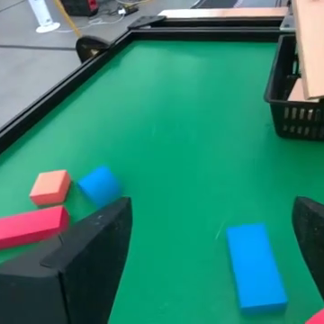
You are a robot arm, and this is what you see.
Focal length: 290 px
Along the direction of approach, how far does the blue bar located at column 255, row 268 lie ahead of the tips? Approx. 6 cm.
how far is the blue bar located at column 255, row 268 off the gripper centerline, left or right? Something like 4 cm to the right.
camera view, up or down, to get the fingers pointed at the blue bar located at column 255, row 268 Head down to aim at the blue bar located at column 255, row 268.
